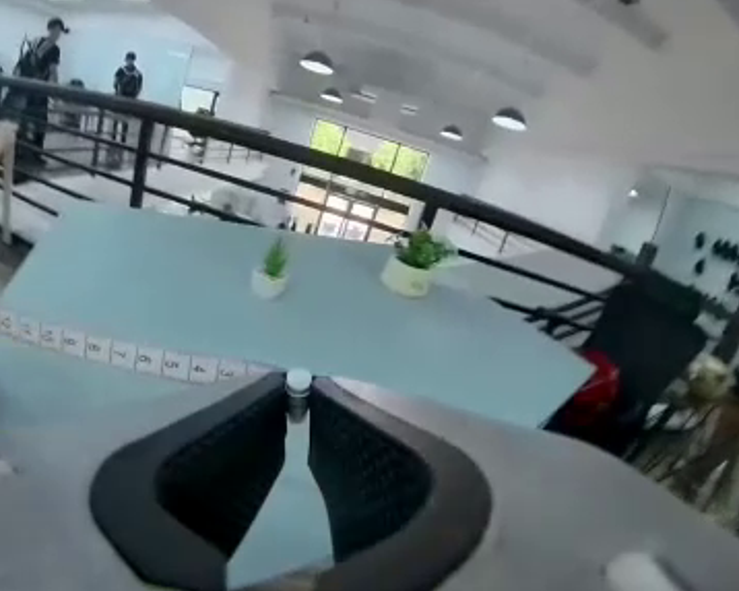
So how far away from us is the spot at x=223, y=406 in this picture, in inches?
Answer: Approximately 3.3 in.
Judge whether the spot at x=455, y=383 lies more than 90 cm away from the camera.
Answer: No.
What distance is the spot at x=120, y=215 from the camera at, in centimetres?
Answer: Approximately 57.2 cm.
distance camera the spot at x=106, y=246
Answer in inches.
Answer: Approximately 17.9 in.
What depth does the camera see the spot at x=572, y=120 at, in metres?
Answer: Approximately 4.383 m.
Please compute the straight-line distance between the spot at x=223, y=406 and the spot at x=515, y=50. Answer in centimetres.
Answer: Approximately 593.4 cm.
